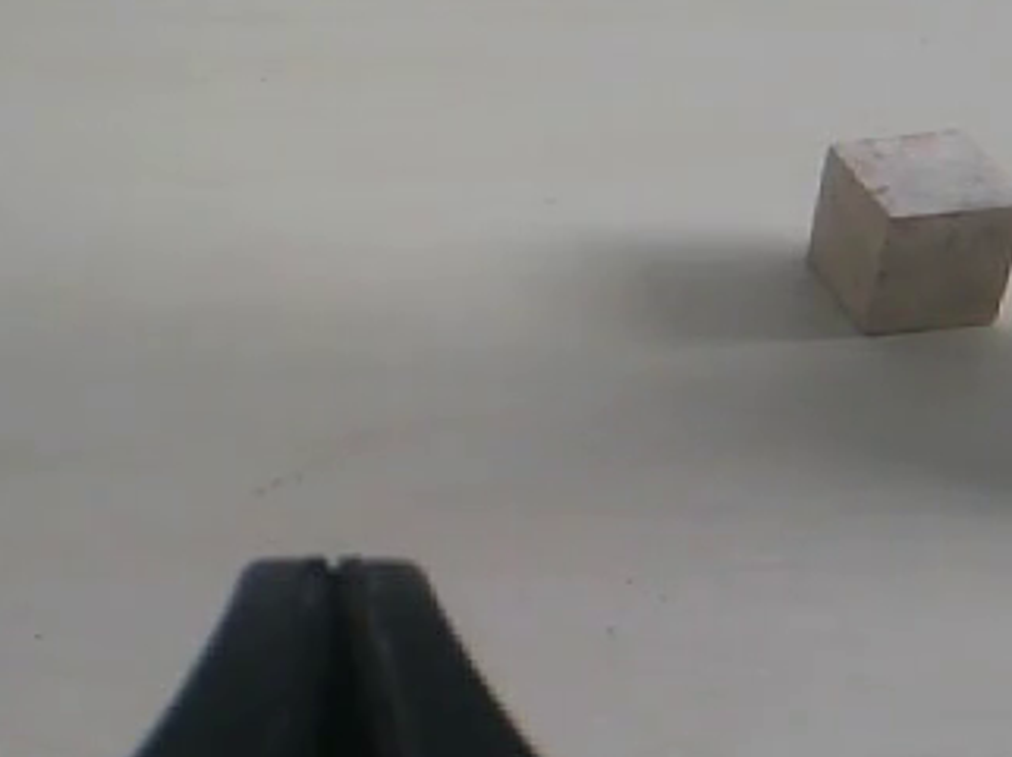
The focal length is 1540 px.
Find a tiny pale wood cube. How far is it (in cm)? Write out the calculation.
Pixel: (919, 221)
Endpoints: (910, 137), (925, 328)
Span in the image = √((925 − 910)² + (328 − 137)²) = 192 px
True span ≈ 5.3 cm
Distance = focal length × true span / span in the image = 1540 × 5.3 / 192 = 42.5 cm
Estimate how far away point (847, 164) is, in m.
0.427
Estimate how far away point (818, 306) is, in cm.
44.1
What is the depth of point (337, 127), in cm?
52.3
